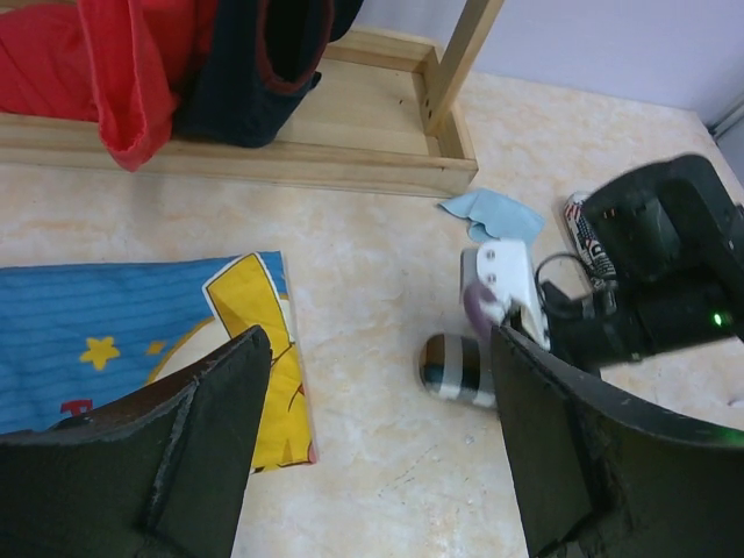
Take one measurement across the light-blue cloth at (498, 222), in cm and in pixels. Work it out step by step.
Actual size ≈ 11.3 cm
Opposite edges: (451, 199), (533, 240)
Size in pixels = √((533 - 451)² + (240 - 199)²) = 92 px
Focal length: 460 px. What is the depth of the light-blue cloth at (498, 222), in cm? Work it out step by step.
Distance = focal length · actual size / size in pixels = 460 · 11.3 / 92 = 56.5 cm
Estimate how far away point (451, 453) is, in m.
0.40
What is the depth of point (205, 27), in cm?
29.8
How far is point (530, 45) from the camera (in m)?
0.68
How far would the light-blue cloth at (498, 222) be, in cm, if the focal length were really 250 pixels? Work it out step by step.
Distance = focal length · actual size / size in pixels = 250 · 11.3 / 92 = 30.7 cm
